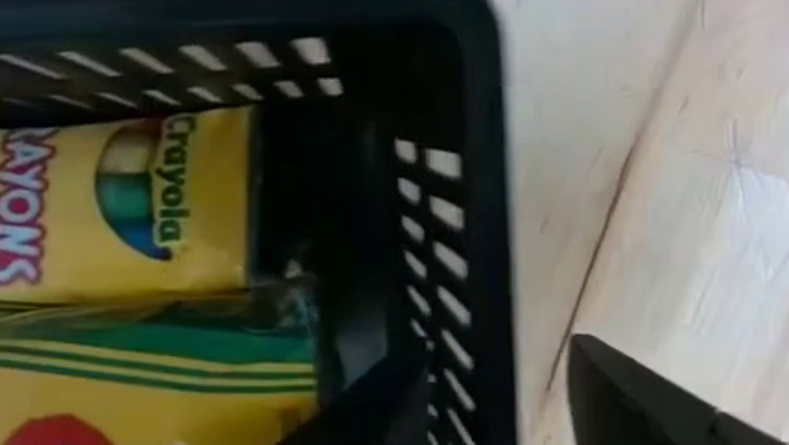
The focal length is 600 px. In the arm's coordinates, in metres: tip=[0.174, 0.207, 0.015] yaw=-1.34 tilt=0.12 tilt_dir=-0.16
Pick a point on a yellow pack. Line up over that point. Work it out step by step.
Yellow pack: at (24, 216)
Spot straight below the gripper: (516, 373)
Offset right in the image ~ -0.080 m
Offset up in the image ~ 0.029 m
Image right, in the arm's axes = (cos(yaw), sin(yaw)) = (cos(-1.34), sin(-1.34)) = (0.229, -0.973)
Image up, in the arm's axes = (-sin(yaw), cos(yaw)) = (0.973, 0.229)
Move = offset right * image right + offset up * image up = -0.080 * (0.229, -0.973) + 0.029 * (0.973, 0.229) = (0.010, 0.084) m
Goal = tip + move = (0.174, 0.207) + (0.010, 0.084) = (0.184, 0.291) m
Distance to move = sqrt(0.010**2 + 0.084**2) = 0.085 m
Lined up before the move (within 0.02 m)? 0.085 >= 0.02, so no
